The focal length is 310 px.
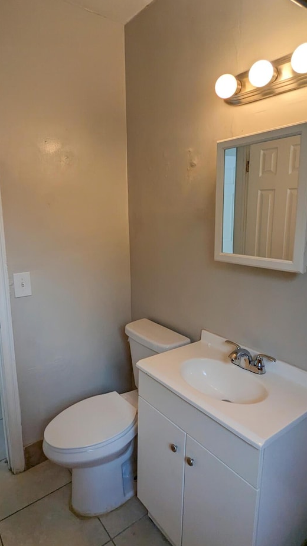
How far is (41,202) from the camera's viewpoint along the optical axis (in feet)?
5.49

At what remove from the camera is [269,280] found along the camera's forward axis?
126 cm

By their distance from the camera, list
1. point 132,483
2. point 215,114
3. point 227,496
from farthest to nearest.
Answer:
point 132,483 → point 215,114 → point 227,496

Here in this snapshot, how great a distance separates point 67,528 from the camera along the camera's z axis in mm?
1512

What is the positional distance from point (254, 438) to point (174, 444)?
432 millimetres

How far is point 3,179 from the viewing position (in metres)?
1.54

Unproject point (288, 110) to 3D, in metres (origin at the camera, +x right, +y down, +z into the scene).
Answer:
(0.48, -0.58, 1.11)

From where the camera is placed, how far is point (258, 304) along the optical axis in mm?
1311

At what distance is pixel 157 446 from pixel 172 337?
0.52m

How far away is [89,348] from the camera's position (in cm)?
201

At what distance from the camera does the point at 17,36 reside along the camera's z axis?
1.48 metres

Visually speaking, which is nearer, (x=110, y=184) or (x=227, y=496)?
(x=227, y=496)

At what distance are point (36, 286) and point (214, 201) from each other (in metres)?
1.05

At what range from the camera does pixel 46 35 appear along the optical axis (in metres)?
1.56

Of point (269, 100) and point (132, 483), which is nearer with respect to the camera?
point (269, 100)

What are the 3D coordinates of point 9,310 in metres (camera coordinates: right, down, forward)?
(-0.76, 0.20, 1.64)

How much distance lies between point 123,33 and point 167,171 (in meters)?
0.93

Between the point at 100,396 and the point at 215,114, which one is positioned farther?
the point at 100,396

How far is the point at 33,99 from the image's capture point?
5.17ft

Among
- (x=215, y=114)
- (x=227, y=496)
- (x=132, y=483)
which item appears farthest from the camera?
(x=132, y=483)

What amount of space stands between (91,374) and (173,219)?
1.14 meters

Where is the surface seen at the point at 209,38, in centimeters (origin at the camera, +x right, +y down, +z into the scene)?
(24, -103, 135)

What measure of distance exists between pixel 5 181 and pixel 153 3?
1197mm
